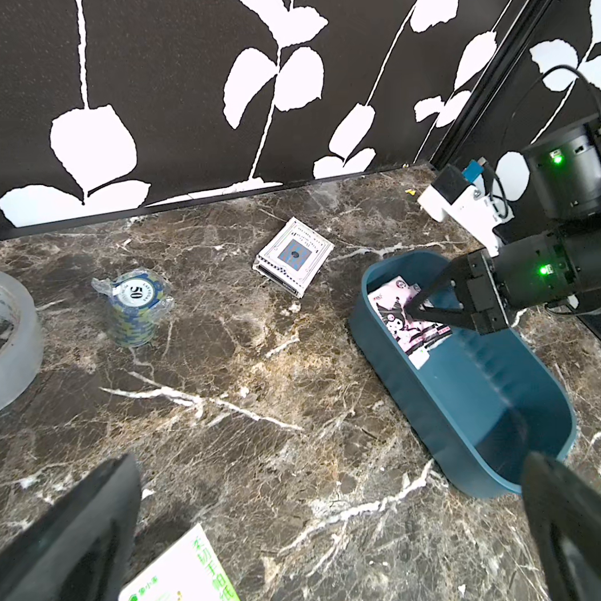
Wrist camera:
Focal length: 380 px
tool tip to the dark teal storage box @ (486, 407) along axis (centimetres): 26
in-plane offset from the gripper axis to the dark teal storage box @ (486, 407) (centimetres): right by 17 / down by 26
